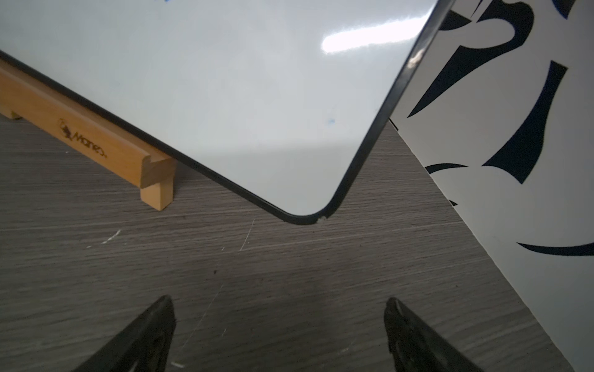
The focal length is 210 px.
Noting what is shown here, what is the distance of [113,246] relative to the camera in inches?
5.59

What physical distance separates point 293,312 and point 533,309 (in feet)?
0.715

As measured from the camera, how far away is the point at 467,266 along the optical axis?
0.642ft

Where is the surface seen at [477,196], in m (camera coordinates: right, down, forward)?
(0.249, 0.012, 0.275)

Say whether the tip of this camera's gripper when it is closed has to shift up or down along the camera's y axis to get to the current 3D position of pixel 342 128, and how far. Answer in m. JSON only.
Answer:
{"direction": "up", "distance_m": 0.077}

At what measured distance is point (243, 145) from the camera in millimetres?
123

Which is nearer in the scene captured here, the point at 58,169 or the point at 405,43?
the point at 405,43

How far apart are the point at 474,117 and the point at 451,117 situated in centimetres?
2.9

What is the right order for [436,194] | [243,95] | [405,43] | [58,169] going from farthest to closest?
[436,194] > [58,169] > [243,95] > [405,43]

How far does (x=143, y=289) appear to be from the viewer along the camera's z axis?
0.131m

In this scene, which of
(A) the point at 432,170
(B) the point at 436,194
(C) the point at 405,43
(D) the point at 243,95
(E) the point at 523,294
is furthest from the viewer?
(A) the point at 432,170

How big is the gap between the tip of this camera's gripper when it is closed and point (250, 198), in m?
0.061

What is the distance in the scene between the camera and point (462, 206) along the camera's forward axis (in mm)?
285

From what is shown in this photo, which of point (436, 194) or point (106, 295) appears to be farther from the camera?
point (436, 194)

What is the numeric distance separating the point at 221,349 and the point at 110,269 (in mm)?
86

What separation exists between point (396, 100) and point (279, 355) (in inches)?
5.68

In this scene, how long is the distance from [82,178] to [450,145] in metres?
0.429

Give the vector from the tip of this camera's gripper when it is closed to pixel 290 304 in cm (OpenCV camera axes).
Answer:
(0.0, 2.4, 4.8)

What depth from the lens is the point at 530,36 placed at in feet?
0.746

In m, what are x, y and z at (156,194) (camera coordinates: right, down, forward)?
(-0.098, 0.005, 0.154)

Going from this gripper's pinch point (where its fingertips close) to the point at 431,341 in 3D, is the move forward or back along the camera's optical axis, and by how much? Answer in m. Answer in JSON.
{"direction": "back", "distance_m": 0.028}

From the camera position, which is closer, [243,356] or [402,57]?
[402,57]

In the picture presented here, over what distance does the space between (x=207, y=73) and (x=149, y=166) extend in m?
0.062

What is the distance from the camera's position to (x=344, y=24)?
0.288 ft

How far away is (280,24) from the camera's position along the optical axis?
97 mm

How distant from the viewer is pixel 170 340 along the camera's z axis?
91 millimetres

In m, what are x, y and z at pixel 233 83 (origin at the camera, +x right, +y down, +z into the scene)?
(-0.030, -0.052, 0.113)
